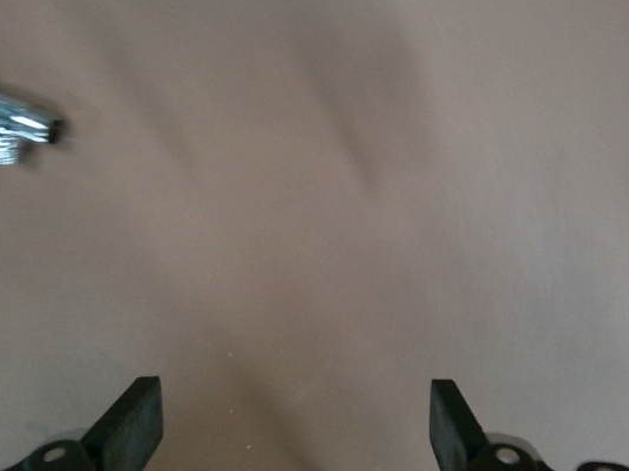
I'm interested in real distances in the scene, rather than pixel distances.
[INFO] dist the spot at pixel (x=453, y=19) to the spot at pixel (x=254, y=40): 3.6 in.
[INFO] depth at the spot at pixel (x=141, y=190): 10.3 in.
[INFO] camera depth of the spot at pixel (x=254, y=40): 8.5 in.
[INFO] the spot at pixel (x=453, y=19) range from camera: 7.7 in.
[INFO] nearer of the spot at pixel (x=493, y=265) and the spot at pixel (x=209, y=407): The spot at pixel (x=493, y=265).
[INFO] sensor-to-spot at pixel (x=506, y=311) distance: 9.8 in.
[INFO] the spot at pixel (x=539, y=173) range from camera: 8.5 in.
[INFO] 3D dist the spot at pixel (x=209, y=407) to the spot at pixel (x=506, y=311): 8.3 in.
